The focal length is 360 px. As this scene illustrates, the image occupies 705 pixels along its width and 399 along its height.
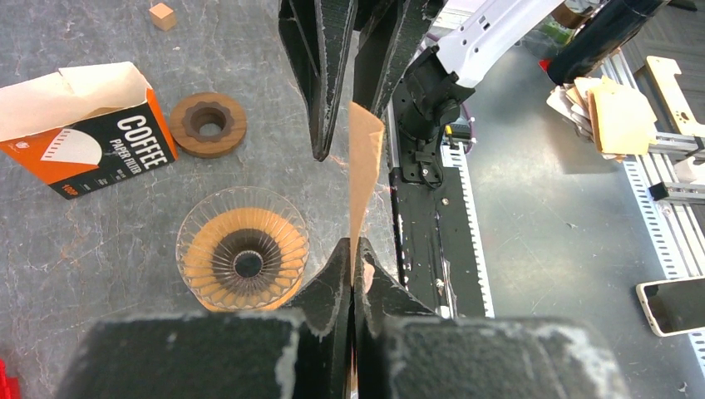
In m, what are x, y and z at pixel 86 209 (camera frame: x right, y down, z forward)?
(-0.332, 0.011, 0.435)

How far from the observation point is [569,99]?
2.182 ft

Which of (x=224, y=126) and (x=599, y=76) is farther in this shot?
(x=599, y=76)

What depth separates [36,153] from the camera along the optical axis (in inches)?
13.83

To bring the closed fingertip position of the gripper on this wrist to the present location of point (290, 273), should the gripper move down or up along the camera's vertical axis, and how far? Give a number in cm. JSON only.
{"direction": "down", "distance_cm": 4.5}

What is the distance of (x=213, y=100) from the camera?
504 millimetres

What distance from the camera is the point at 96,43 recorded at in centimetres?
52.8

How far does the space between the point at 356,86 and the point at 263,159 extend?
35.5cm

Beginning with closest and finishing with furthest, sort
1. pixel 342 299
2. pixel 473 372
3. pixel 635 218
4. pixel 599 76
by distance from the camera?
1. pixel 473 372
2. pixel 342 299
3. pixel 635 218
4. pixel 599 76

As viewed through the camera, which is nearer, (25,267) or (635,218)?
(25,267)

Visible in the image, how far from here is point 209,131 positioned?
51.0 centimetres

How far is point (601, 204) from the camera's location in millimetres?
627

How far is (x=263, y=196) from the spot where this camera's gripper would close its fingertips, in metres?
0.17

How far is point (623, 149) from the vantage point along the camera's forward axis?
63.8 centimetres

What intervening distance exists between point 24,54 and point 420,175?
23.05 inches

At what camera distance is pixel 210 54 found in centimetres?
56.7

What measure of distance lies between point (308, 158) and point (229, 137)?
114 mm

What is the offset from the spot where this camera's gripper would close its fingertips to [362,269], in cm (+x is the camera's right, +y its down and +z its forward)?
(0.3, 0.2, -4.4)

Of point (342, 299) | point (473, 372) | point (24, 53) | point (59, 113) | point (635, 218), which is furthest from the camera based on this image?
point (635, 218)

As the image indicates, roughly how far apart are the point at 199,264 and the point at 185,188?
0.21 meters

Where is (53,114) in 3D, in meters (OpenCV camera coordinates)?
(-0.316, -0.090, 0.369)

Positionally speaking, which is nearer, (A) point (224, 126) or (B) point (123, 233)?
(B) point (123, 233)

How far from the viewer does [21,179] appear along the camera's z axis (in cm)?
43.2

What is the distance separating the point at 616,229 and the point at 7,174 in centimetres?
89.0

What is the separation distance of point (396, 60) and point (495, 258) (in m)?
0.45

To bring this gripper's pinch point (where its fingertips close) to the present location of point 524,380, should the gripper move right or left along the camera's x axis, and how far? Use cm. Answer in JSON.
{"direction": "right", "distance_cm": 1.6}

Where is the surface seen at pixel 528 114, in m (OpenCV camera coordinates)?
(0.320, -0.162, 0.673)
